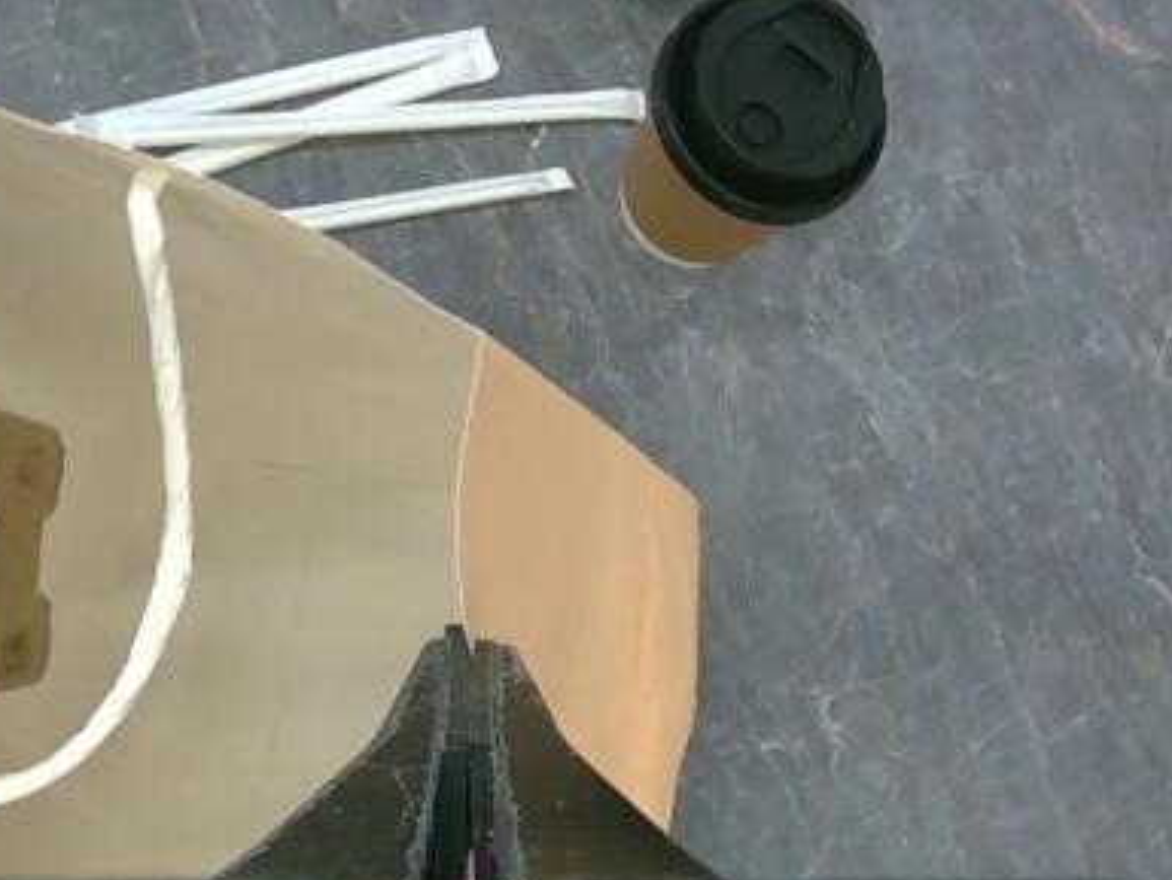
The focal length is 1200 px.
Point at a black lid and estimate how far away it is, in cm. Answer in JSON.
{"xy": [768, 83], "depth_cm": 41.9}
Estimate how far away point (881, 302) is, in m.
0.535
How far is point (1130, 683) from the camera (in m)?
0.532
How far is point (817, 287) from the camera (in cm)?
52.9
